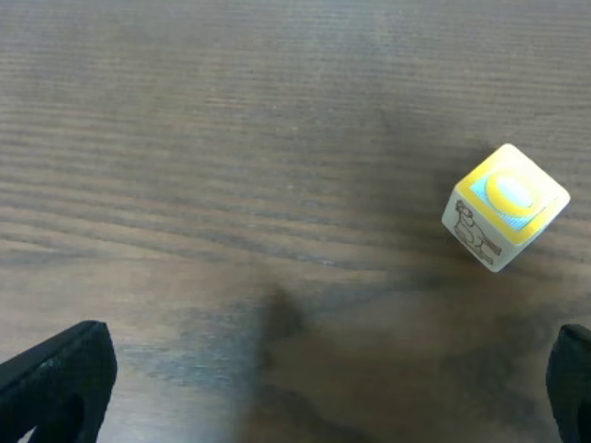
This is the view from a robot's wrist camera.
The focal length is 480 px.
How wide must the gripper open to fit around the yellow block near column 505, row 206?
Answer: 4.0 centimeters
